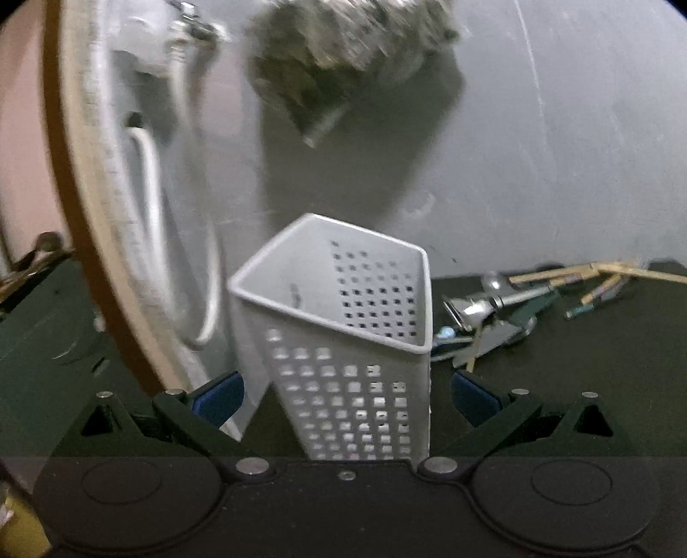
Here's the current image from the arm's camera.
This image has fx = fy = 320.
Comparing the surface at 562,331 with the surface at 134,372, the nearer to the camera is the surface at 562,331.
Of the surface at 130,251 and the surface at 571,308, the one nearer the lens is the surface at 571,308.
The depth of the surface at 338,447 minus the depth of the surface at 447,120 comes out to -20.2 cm.
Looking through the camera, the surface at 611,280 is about 33.6 cm away.
